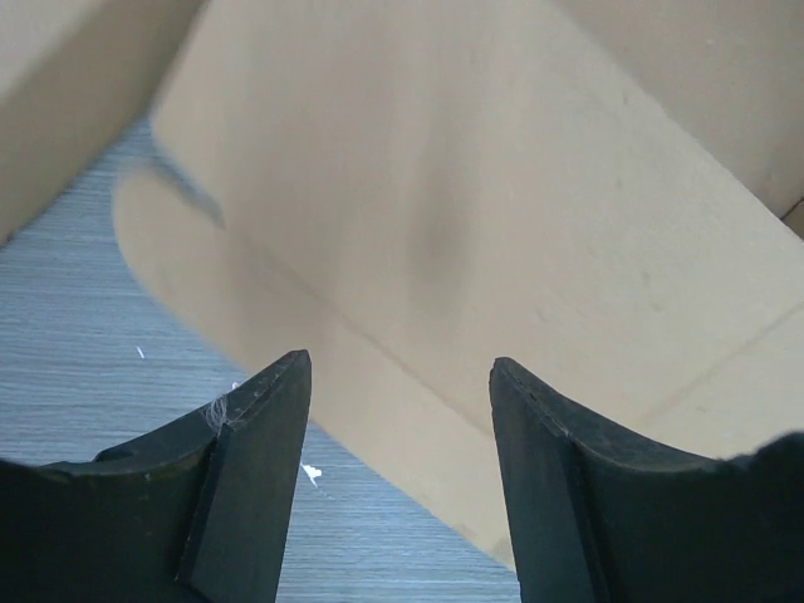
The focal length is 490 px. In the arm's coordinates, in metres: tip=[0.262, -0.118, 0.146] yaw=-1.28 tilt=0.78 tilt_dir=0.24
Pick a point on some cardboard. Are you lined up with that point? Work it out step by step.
Cardboard: pixel (447, 187)
Going straight down, the gripper lands at: (384, 312)
Offset right in the image ~ 0.031 m
Offset up in the image ~ 0.065 m
Image right, in the arm's axes = (cos(yaw), sin(yaw)) = (cos(-1.28), sin(-1.28)) = (0.287, -0.958)
Image up, in the arm's axes = (-sin(yaw), cos(yaw)) = (0.958, 0.287)
Move = offset right * image right + offset up * image up = 0.031 * (0.287, -0.958) + 0.065 * (0.958, 0.287) = (0.071, -0.011) m
Goal = tip + move = (0.262, -0.118) + (0.071, -0.011) = (0.333, -0.129) m
Length of the move = sqrt(0.071**2 + (-0.011)**2) = 0.072 m
Lined up (within 0.02 m)? 0.072 >= 0.02, so no
